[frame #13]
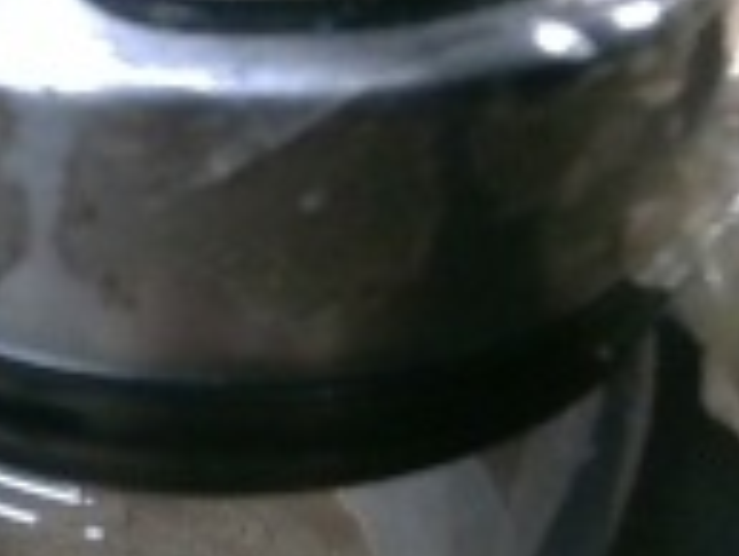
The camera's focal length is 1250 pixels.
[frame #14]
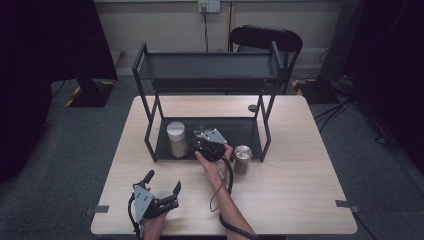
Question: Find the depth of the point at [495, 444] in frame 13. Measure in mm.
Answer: 69 mm

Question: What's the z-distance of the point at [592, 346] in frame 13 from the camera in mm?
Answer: 70 mm

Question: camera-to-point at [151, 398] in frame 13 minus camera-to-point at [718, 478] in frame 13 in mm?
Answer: -26 mm

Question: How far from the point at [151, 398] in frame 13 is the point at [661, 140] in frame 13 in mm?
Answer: 27 mm

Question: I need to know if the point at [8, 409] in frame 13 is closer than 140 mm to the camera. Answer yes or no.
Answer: yes

